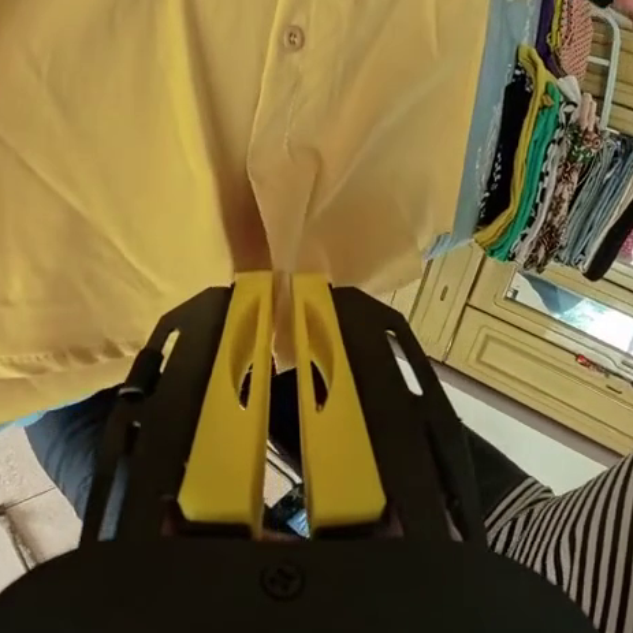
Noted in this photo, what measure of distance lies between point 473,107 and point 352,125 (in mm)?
315

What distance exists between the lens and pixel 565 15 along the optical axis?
61.1cm

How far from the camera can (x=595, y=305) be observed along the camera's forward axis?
1417 mm

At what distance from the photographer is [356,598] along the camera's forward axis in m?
0.048

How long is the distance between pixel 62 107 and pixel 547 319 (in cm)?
184.7

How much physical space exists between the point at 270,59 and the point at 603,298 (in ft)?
5.737

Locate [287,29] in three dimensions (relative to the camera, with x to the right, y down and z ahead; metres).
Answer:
(-0.012, -0.147, 0.163)

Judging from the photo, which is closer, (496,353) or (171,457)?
(171,457)

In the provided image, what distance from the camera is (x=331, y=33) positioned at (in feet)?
0.617

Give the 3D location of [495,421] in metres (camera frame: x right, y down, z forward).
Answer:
(0.864, 0.509, 1.716)

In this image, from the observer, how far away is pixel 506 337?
1.697m

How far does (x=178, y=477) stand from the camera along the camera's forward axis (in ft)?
0.216

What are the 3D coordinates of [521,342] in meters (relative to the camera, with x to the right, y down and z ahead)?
(0.957, 0.130, 1.660)

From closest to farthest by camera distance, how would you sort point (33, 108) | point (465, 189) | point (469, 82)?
point (33, 108) → point (469, 82) → point (465, 189)

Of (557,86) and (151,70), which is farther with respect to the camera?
(557,86)

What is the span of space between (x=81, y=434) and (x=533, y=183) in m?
0.729

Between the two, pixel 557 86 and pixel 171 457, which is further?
pixel 557 86

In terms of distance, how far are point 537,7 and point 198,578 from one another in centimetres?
101.9

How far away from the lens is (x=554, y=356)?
5.175 feet

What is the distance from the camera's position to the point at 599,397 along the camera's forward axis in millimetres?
1463

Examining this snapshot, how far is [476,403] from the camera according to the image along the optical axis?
175.6cm

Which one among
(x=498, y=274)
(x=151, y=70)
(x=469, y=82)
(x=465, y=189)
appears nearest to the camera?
(x=151, y=70)
